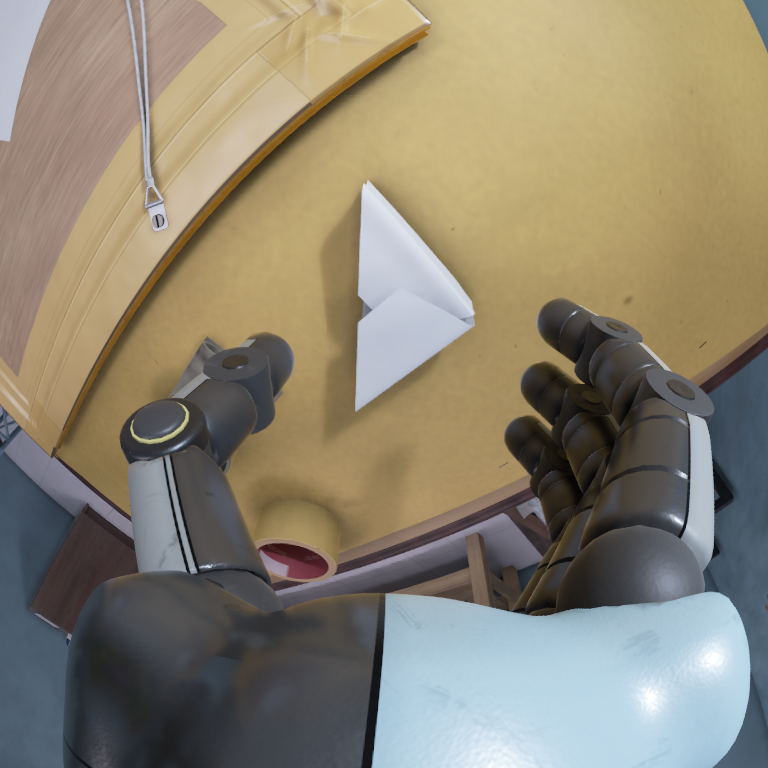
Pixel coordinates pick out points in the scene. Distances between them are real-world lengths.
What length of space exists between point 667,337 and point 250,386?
30.7 centimetres

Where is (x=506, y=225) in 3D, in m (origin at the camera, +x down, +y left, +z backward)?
(-0.098, -0.075, -0.204)

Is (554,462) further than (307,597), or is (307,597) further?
(307,597)

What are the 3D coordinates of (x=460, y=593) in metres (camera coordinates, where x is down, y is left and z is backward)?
(0.992, -0.362, -1.528)

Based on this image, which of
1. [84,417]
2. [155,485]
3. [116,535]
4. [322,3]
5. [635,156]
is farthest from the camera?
[116,535]

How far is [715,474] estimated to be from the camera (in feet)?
2.570

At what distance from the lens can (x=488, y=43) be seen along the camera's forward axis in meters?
0.141

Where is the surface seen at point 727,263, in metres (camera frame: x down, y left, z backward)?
(-0.100, -0.284, -0.199)

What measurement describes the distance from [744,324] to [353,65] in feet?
1.251

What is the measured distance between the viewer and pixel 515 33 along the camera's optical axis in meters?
0.135

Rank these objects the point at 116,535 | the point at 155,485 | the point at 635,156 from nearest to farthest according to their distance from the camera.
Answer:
the point at 155,485 → the point at 635,156 → the point at 116,535

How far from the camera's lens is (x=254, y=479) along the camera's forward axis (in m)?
0.333

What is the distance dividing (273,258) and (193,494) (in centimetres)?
18.0

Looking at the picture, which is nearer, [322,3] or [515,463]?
[322,3]

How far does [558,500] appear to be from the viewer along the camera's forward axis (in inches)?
5.02

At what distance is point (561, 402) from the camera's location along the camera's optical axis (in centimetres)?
13.4

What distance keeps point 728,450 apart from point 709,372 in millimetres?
793

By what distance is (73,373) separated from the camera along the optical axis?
23.6cm

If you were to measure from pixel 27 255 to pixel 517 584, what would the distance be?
2219 mm

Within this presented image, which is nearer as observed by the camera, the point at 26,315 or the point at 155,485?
the point at 155,485

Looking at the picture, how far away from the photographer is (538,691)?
0.021 metres

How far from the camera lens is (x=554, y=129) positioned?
6.61 inches

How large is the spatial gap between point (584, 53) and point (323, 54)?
157 millimetres
